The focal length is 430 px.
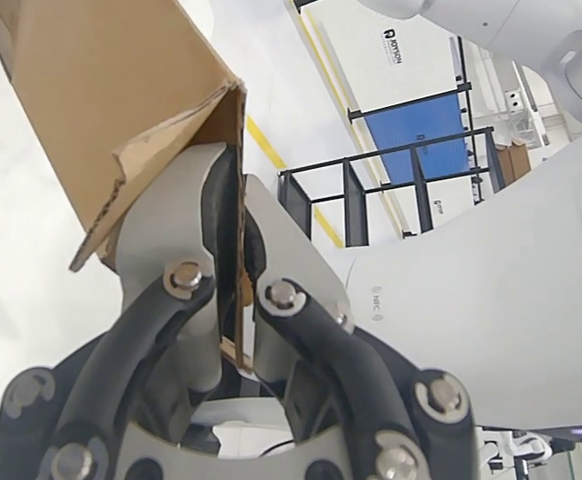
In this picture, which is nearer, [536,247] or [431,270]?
[536,247]

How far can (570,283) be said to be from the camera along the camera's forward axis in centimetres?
35.4

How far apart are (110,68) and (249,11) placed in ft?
8.344

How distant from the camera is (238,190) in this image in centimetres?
11.8

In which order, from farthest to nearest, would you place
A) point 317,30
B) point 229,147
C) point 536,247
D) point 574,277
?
point 317,30
point 536,247
point 574,277
point 229,147

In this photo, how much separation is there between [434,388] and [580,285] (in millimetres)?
331

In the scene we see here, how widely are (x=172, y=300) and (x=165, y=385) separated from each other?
0.017 meters

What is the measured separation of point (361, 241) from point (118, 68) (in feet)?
6.819

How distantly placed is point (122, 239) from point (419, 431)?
71 millimetres

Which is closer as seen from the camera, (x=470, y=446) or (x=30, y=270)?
(x=470, y=446)

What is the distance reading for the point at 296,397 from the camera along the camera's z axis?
3.56 inches

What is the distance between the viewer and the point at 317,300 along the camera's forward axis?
3.66 inches

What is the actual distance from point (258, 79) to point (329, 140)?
118.1 centimetres

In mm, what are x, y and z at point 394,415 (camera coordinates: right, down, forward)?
(16, 27, 71)

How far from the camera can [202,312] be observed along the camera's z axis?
86 millimetres

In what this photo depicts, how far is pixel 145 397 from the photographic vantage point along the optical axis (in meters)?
0.077

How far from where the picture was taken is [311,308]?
0.292 feet

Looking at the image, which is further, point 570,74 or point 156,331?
point 570,74

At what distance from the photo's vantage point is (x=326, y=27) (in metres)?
3.437

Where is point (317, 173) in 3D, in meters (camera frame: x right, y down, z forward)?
(0.174, -0.429, 2.756)

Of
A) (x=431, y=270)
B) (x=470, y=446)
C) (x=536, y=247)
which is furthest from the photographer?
(x=431, y=270)

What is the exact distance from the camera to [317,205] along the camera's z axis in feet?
9.299

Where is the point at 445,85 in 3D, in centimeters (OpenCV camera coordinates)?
(133.5, -133.0, 365.5)
